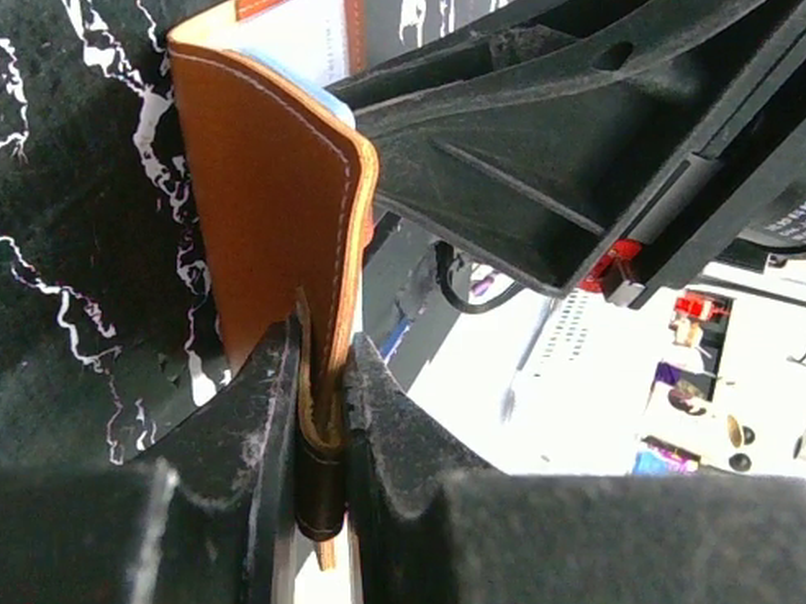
1. Q: how far are the fingertips from the card holder at (280, 187)?
a: 34 mm
b: 20 mm
c: 57 mm
d: 97 mm
a
